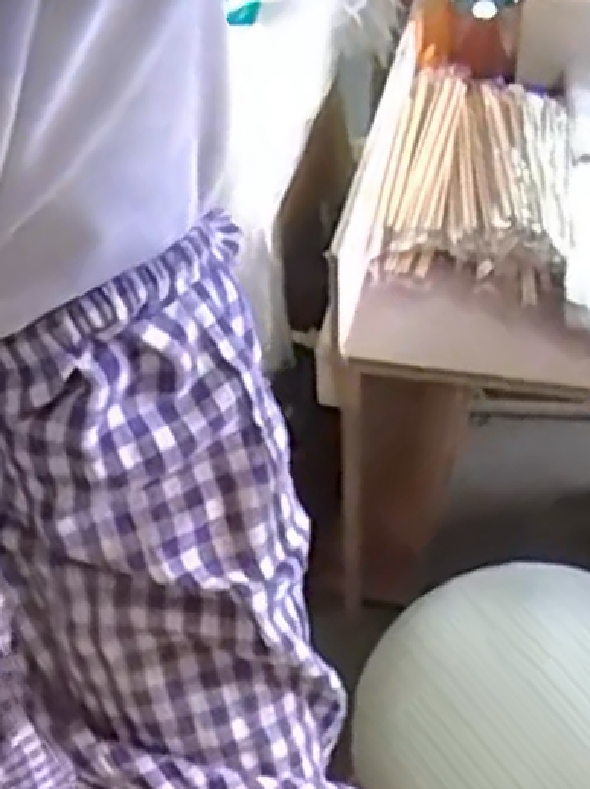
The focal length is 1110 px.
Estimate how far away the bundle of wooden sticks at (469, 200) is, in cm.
111.4
